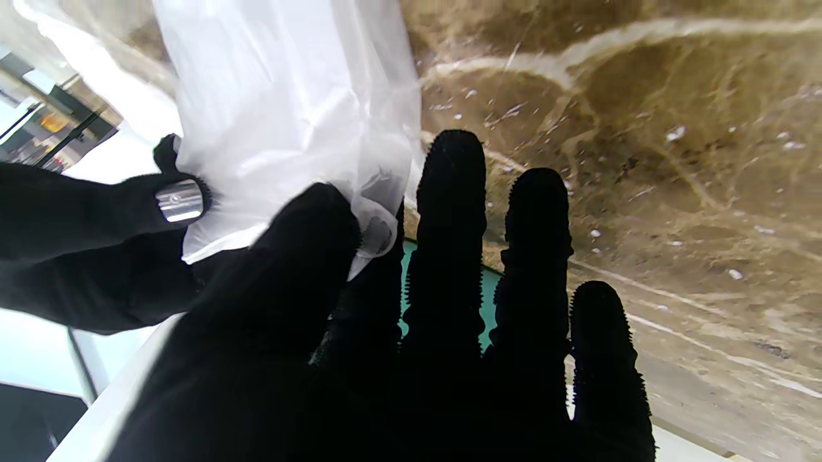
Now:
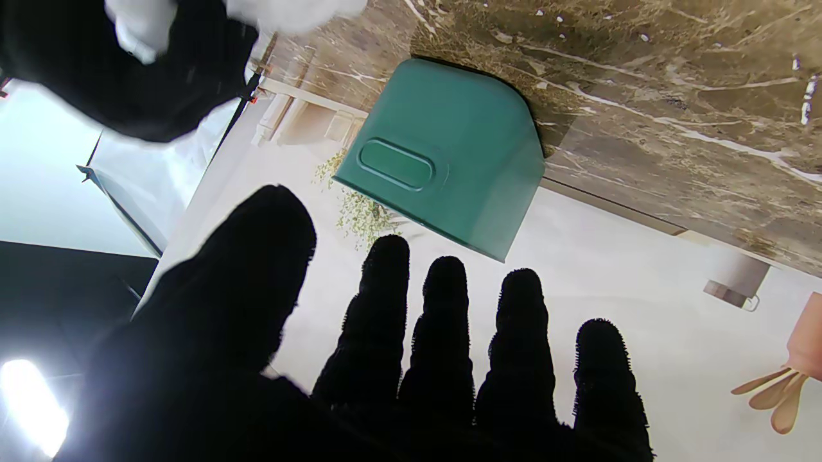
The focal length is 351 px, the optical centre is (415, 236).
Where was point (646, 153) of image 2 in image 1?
[705, 383]
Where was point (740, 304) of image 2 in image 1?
out of view
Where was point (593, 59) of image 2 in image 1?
[641, 281]
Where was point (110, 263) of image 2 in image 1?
[44, 402]
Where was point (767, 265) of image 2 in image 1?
out of view
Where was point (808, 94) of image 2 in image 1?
out of view
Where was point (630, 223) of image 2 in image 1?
[665, 434]
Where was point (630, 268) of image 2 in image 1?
out of view
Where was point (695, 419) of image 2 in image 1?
out of view
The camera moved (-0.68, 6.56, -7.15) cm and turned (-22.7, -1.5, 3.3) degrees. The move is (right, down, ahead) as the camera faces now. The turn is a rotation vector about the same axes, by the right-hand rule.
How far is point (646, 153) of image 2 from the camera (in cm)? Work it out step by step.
In image 1: (705, 383)
Lens distortion: small
With the camera's turn undone = (705, 383) rotated by (22.7, 1.5, -3.3) degrees = (703, 222)
Shift in y = 222 − 153 = 69 px
Pixels from centre = 222 − 236 = -14 px
Depth = (focal length × move down − pixels from centre × move ahead) / shift = (351 × 6.56 − (-14) × (-7.15)) / 69 = (2302.56 − 100.1) / 69 = 2202.46 / 69 = 31.9 cm
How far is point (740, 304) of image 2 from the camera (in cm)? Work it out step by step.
In image 1: out of view, so can't triangulate
Depth by eye ≈ 46.9 cm
